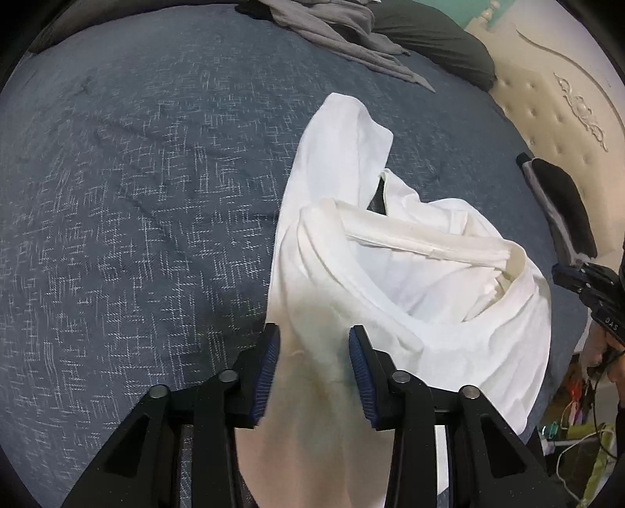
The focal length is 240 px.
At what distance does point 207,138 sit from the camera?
16.5cm

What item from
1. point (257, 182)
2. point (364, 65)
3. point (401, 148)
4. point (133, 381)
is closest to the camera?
point (133, 381)

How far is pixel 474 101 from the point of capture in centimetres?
52.2

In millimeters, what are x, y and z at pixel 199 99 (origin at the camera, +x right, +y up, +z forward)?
(-112, 162, 177)

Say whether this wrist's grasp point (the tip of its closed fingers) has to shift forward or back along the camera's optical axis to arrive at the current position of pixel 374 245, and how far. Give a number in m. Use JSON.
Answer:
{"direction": "forward", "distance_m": 0.044}

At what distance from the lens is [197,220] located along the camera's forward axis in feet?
0.478

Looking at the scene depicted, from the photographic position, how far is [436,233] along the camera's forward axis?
18.4cm

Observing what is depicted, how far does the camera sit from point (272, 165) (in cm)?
17.8

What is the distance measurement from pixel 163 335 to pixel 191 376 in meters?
0.029

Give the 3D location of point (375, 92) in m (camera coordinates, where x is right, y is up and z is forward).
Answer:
(0.098, 0.267, 0.298)

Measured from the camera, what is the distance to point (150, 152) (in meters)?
0.144

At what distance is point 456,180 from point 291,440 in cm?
35.7

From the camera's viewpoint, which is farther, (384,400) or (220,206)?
(220,206)

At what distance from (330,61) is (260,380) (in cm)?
43.7

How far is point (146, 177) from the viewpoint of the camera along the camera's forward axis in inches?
5.42

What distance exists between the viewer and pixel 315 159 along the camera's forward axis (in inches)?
6.81

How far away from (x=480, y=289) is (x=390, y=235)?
11.8 cm

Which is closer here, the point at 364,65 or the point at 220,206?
the point at 220,206

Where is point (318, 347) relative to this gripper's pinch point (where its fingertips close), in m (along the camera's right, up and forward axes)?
(0.003, -0.011, -0.004)

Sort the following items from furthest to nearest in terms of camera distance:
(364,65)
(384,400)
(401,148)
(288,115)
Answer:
(364,65) → (401,148) → (288,115) → (384,400)

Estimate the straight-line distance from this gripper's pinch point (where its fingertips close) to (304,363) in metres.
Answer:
0.022

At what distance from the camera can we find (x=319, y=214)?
0.143m

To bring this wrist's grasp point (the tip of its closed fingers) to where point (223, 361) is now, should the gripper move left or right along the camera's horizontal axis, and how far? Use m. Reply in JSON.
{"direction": "left", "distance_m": 0.053}

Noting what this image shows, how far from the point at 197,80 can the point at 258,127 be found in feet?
0.366

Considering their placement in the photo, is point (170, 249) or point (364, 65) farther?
point (364, 65)

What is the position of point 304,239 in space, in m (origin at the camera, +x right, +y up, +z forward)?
(-0.005, 0.014, 0.140)

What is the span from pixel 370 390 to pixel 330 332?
56 mm
